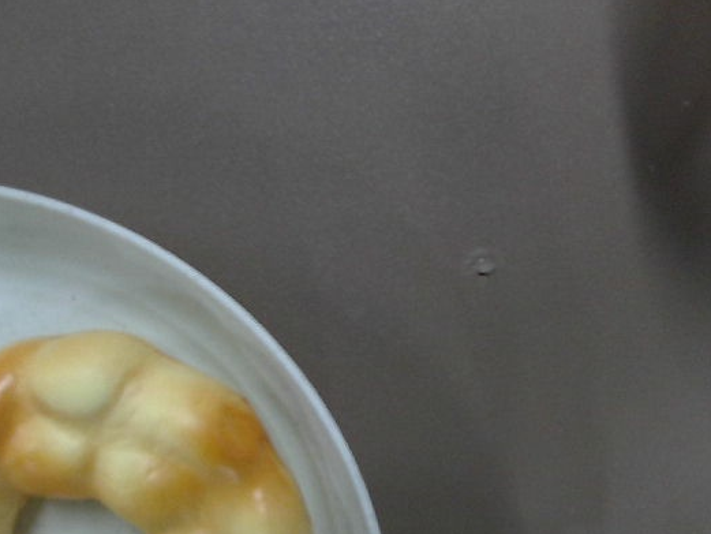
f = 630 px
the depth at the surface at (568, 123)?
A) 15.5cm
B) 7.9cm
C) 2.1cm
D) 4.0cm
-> A
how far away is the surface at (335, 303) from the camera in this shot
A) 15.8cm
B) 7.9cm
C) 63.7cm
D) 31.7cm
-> A
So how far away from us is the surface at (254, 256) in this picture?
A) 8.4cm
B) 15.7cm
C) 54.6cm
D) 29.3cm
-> B
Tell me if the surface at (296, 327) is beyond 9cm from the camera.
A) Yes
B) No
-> A
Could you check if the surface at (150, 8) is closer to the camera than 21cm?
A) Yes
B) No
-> A
